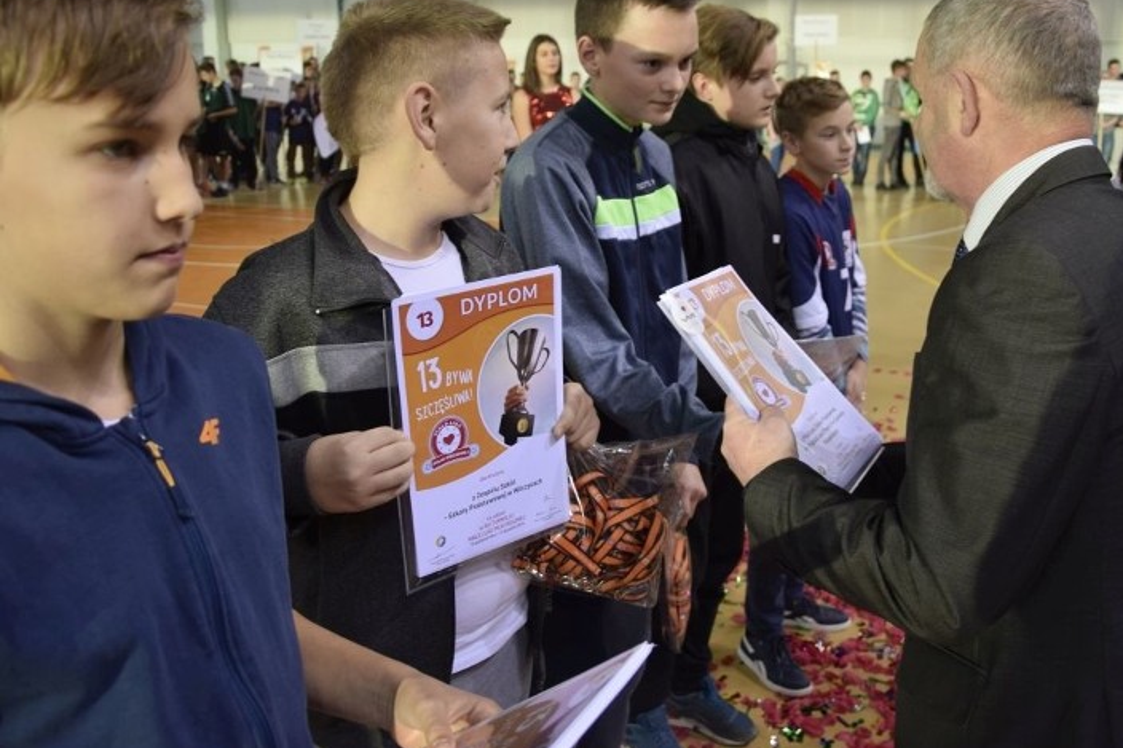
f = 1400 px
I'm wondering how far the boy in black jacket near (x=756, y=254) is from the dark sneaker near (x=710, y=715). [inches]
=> about 36.4 in
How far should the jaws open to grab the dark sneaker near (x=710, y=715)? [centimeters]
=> about 10.0 cm
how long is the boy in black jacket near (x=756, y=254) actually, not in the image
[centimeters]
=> about 146.3 cm
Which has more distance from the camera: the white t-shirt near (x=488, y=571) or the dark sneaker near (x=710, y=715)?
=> the dark sneaker
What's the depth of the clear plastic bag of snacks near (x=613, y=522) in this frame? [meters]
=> about 1.928 m
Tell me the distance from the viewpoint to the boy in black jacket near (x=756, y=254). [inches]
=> about 109.7 in
